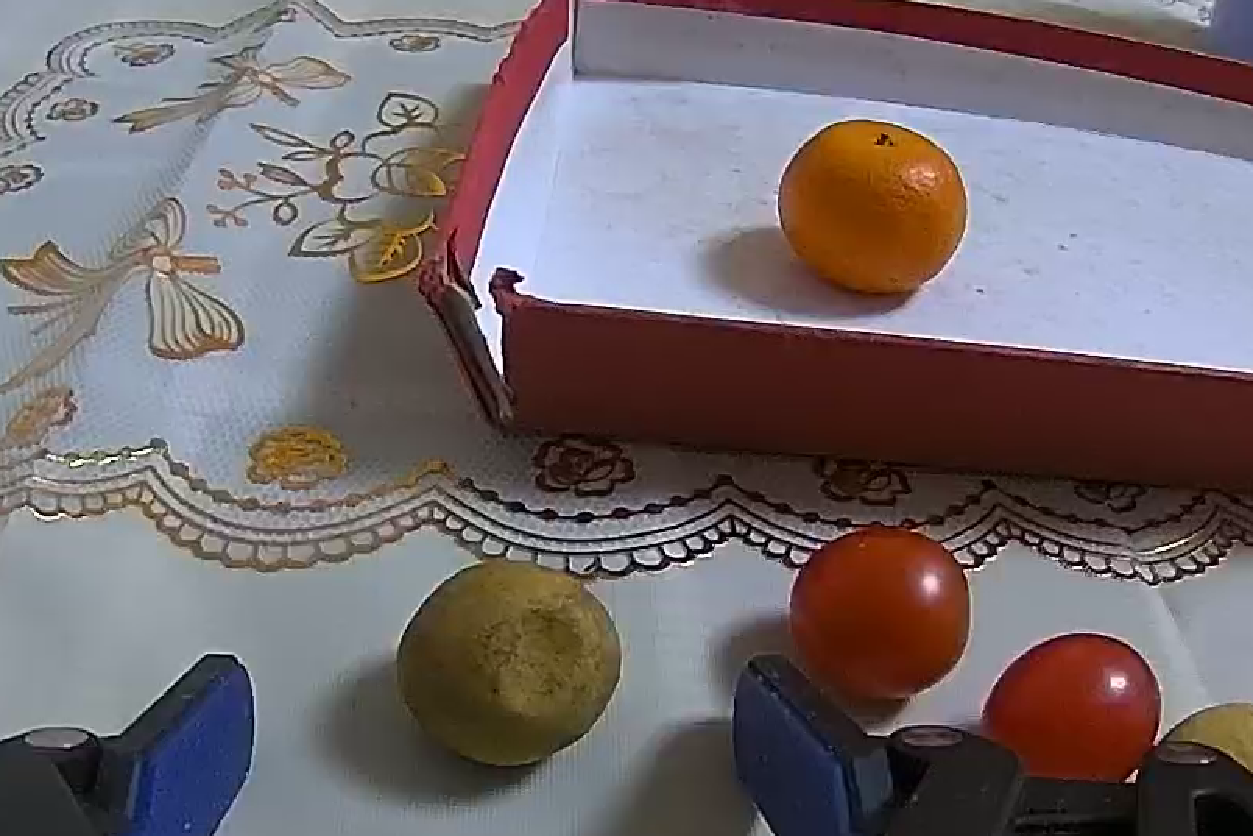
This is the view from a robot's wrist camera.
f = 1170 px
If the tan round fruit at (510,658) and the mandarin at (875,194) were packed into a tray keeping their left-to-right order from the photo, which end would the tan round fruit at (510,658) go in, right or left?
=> left
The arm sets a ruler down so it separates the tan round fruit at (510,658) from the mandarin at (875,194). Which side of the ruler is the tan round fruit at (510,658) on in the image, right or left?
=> left
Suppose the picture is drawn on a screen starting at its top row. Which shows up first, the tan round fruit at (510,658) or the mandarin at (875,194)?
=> the mandarin
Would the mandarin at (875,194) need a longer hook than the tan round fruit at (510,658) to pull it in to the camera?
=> yes
